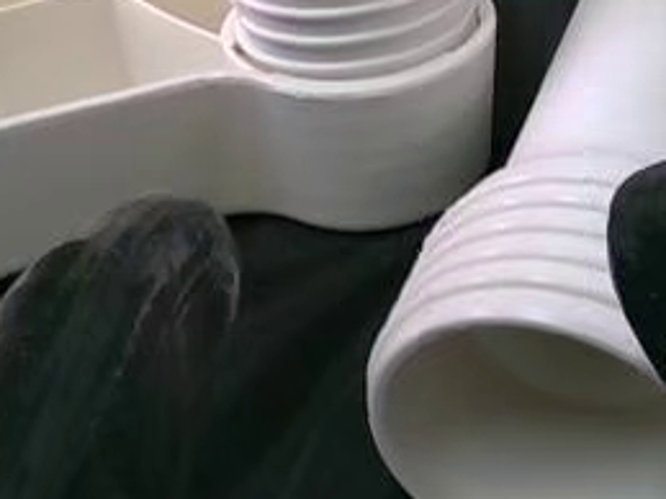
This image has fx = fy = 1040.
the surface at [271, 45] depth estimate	0.20 m
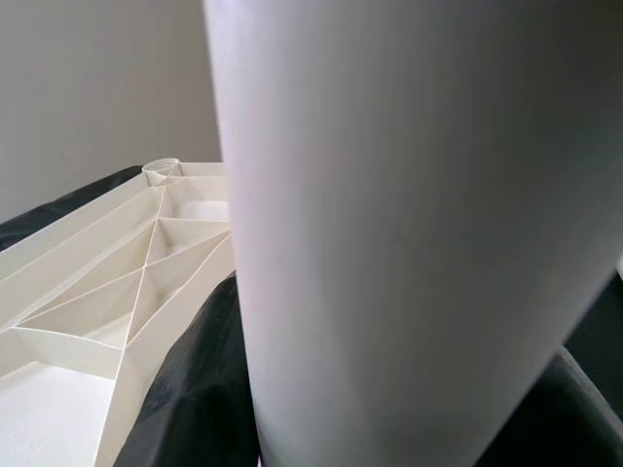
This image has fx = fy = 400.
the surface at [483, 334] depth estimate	0.05 m
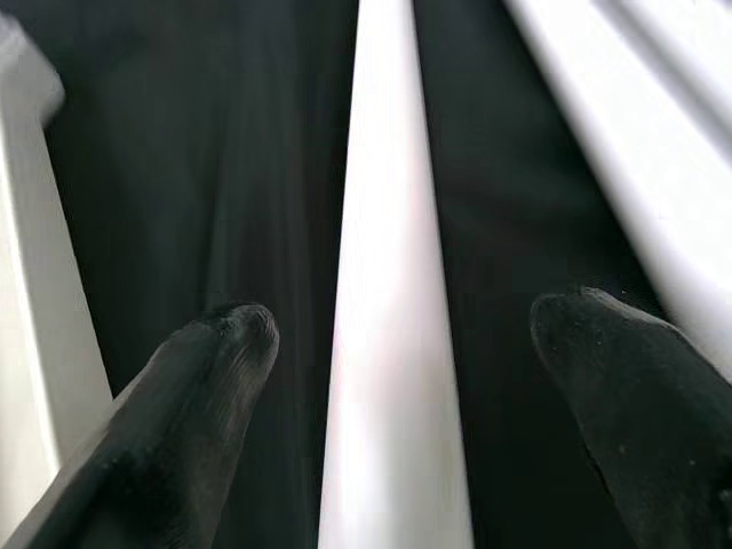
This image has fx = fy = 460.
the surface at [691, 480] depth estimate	0.06 m
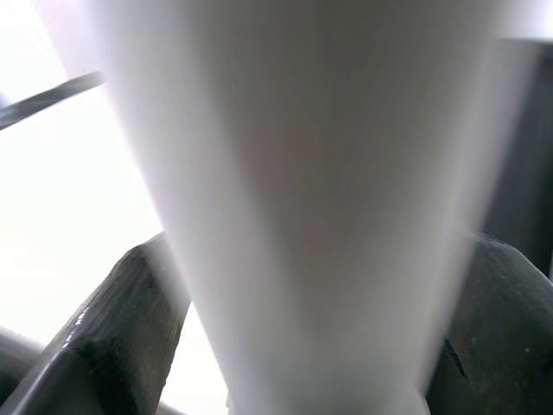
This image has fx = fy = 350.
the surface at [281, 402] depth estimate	0.07 m
